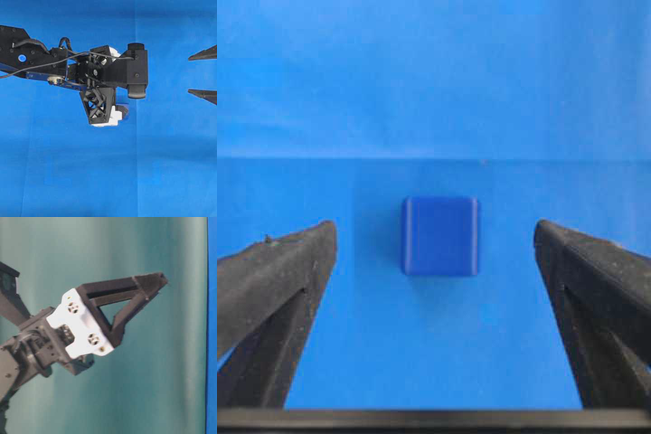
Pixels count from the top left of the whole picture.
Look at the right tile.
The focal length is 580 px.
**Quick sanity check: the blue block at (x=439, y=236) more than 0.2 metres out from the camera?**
Yes.

